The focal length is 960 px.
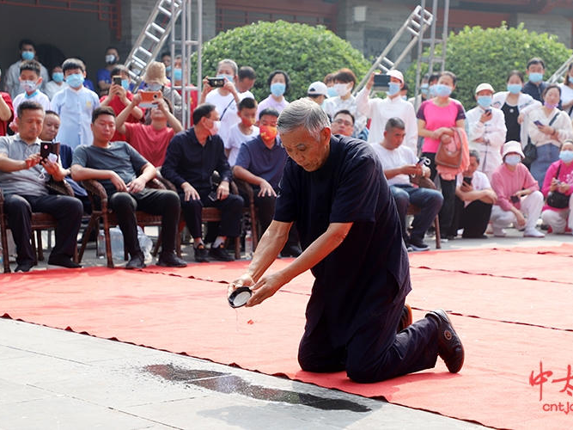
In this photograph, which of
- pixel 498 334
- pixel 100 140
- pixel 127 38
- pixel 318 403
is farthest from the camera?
pixel 127 38

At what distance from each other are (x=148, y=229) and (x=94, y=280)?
16.7 ft

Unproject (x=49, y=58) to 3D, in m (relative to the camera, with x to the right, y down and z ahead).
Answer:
(-4.75, -3.13, 19.33)

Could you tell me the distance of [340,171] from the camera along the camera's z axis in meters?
4.42

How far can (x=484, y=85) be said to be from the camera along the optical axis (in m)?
12.8

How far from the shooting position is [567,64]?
19.3 m

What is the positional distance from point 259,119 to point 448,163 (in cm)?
246

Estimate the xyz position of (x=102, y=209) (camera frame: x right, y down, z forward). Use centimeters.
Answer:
(-168, -5, 881)

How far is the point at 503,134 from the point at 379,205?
8351mm

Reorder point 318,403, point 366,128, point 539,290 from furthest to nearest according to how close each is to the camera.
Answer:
point 366,128, point 539,290, point 318,403

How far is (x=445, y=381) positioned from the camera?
4458 mm

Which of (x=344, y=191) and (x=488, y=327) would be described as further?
(x=488, y=327)

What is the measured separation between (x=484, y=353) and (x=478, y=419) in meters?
1.38

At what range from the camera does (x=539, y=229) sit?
13.7m

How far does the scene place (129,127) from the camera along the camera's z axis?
1026cm

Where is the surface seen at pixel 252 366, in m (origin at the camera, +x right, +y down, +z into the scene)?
(-0.17, 0.74, 4.73)

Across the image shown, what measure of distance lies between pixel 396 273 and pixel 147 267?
4850 mm

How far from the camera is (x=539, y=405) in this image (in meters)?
4.01

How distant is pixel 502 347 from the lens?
5.28 metres

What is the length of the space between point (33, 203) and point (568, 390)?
566 centimetres

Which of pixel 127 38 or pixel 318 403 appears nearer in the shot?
pixel 318 403

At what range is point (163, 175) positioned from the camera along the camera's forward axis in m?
9.61

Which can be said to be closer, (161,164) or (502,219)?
(161,164)
